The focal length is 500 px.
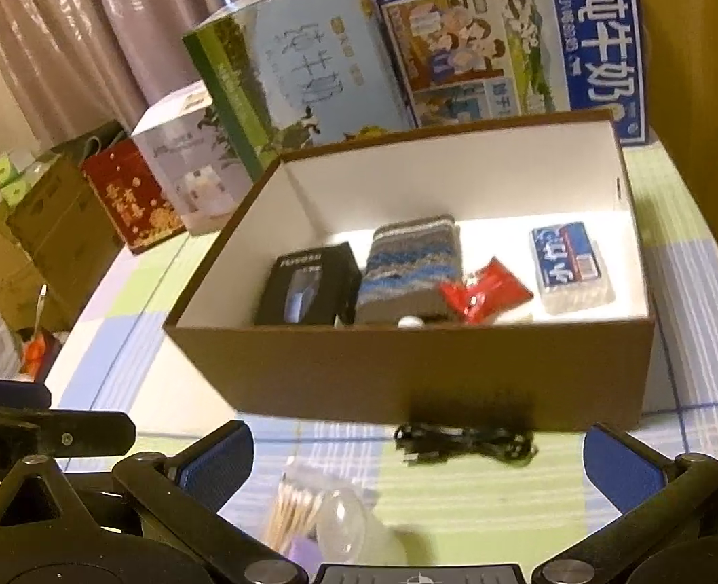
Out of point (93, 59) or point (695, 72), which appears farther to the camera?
point (93, 59)

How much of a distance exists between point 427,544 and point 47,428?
0.819ft

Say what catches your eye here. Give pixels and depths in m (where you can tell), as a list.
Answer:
- coiled black cable (465, 443)
- brown box (421, 371): 0.315 m
- clear jar (353, 527)

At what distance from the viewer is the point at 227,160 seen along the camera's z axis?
61.3cm

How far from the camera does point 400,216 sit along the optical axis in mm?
544

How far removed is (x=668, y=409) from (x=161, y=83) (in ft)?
5.537

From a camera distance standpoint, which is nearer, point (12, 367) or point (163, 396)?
point (163, 396)

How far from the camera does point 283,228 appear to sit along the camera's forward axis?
539 mm

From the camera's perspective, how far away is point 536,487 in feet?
1.012

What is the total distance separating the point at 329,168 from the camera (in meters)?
0.522

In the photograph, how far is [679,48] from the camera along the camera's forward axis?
51.2 cm

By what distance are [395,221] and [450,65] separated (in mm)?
190

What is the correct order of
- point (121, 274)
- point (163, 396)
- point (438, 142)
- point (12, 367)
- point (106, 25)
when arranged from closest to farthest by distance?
point (438, 142), point (163, 396), point (121, 274), point (12, 367), point (106, 25)

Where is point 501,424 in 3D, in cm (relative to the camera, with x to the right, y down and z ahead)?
(9.9, 9.3, 33.8)

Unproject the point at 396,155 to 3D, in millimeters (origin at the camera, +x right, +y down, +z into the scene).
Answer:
(35, -134, 488)

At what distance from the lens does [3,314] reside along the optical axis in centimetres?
116.9

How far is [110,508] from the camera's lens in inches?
3.10
